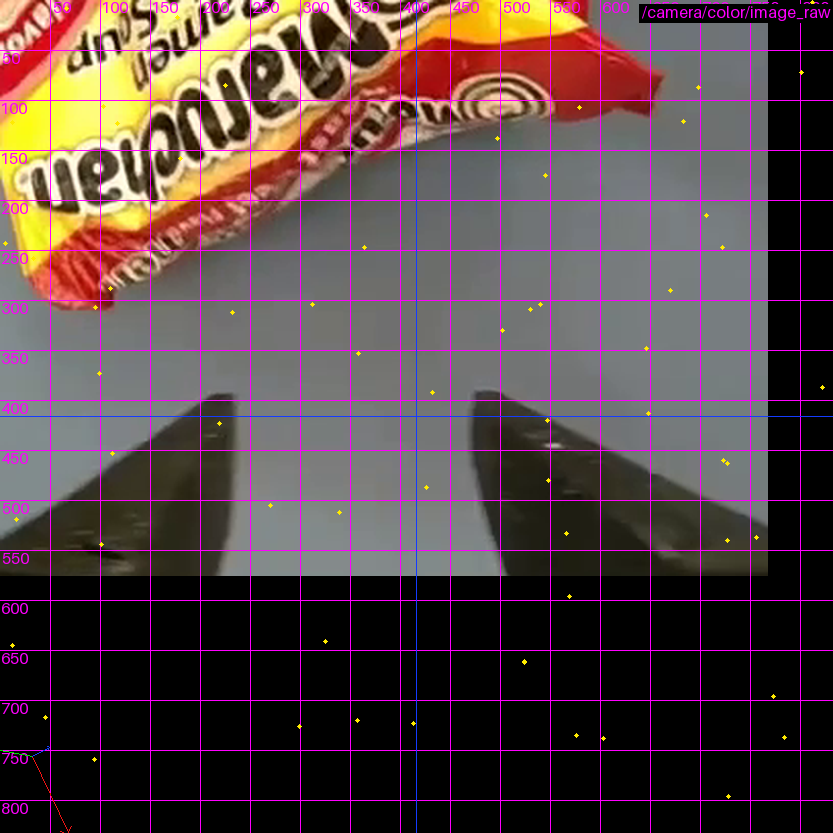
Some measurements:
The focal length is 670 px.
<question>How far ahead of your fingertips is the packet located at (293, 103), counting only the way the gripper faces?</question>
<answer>~1.7 centimetres</answer>
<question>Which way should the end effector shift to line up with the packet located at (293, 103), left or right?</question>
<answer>Left</answer>
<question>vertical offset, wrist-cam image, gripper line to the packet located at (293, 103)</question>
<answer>Up 5.0 centimetres</answer>
